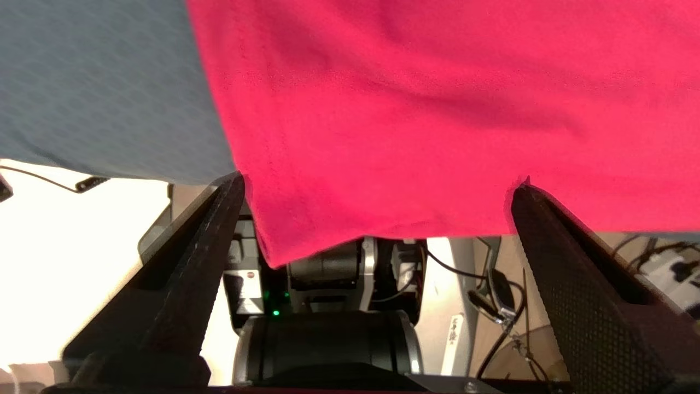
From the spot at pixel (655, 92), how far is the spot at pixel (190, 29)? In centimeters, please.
17.5 centimeters

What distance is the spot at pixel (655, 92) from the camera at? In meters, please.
0.136 meters

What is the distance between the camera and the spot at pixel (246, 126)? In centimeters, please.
13.6 centimeters

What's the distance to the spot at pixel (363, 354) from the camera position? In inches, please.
13.1 inches

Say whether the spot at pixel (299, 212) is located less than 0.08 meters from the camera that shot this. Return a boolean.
False

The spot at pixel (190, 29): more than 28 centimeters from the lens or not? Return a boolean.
False

